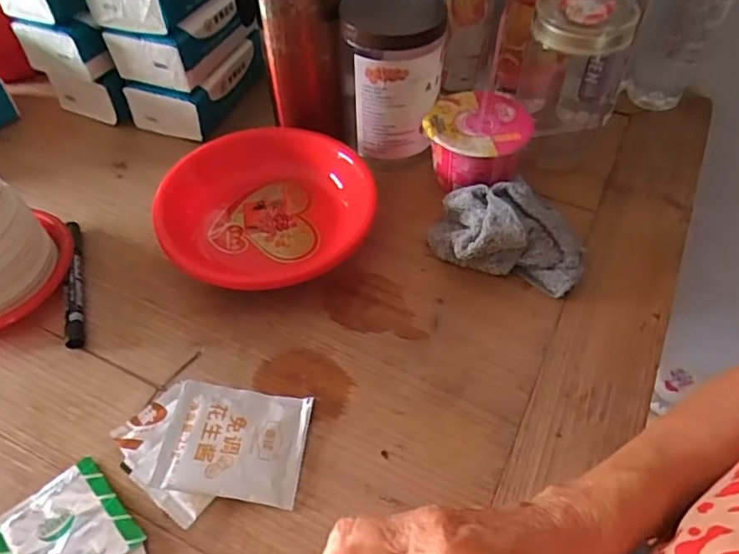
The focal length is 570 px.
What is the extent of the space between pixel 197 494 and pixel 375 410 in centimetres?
13.4

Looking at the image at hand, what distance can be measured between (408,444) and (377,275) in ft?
0.503

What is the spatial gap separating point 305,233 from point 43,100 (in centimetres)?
38.7

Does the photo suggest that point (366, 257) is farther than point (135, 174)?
No

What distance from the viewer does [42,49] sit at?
58.1cm

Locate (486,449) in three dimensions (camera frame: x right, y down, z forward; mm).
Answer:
(83, 123, 411)

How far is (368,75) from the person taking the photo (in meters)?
0.506

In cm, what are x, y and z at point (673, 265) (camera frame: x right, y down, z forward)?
(27.4, -1.1, 51.5)

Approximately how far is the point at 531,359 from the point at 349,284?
163 mm

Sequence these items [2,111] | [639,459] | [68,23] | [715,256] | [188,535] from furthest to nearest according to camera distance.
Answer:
[715,256]
[2,111]
[68,23]
[188,535]
[639,459]

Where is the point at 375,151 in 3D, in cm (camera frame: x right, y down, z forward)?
(0.6, -12.6, 56.9)

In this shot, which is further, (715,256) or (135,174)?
(715,256)

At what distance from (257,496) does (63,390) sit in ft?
0.587

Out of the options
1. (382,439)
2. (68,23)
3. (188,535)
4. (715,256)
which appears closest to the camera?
(188,535)

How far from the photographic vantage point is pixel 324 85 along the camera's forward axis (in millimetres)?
561

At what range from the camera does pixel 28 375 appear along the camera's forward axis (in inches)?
17.67

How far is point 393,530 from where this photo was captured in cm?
27.7

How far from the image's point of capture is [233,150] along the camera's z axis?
1.728 feet

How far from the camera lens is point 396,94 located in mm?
516

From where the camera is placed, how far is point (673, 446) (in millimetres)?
317

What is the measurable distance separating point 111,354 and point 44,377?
5.0 centimetres

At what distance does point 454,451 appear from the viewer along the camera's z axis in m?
0.410

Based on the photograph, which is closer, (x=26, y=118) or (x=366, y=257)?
(x=366, y=257)
